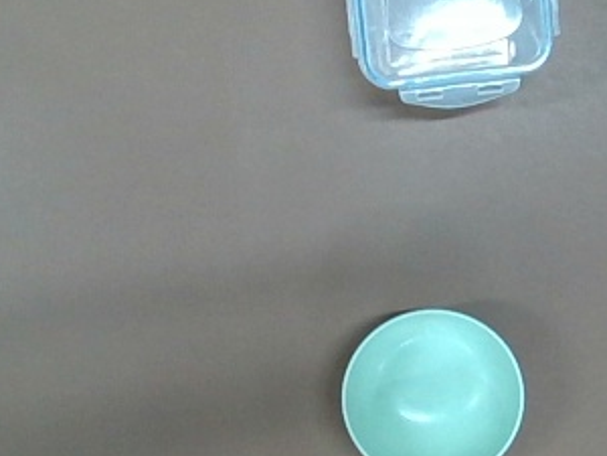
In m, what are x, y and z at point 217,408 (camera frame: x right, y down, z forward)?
(-0.068, 0.145, 0.638)

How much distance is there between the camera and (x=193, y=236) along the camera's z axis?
2.056 ft

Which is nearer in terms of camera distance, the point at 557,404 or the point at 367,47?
the point at 367,47

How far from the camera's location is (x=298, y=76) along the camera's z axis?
60.4 centimetres

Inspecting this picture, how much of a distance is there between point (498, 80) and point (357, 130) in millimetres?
121

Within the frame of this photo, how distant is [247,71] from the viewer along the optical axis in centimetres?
60.9

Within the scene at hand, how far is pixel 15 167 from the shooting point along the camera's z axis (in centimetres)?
64.0

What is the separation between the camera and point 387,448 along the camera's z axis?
0.595 meters

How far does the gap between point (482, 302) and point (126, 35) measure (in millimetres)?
340

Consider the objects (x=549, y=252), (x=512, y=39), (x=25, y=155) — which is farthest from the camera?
(x=25, y=155)

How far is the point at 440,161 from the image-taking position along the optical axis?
59.7 centimetres

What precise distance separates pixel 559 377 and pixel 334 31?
0.320 meters

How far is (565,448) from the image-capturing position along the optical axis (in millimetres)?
600

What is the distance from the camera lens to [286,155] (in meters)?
0.611

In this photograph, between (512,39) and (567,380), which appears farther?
(567,380)

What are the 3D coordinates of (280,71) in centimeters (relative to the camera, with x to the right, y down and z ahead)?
(-1.6, -11.7, 60.5)

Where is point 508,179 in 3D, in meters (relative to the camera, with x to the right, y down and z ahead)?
(0.159, -0.037, 0.591)

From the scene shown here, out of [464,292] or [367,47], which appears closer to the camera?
[367,47]

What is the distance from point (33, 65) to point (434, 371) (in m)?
0.386

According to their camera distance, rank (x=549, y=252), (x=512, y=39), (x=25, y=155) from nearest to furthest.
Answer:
(x=512, y=39)
(x=549, y=252)
(x=25, y=155)

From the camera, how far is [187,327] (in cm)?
63.4

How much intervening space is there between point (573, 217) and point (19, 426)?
0.476 metres

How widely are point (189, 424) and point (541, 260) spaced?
0.311 meters
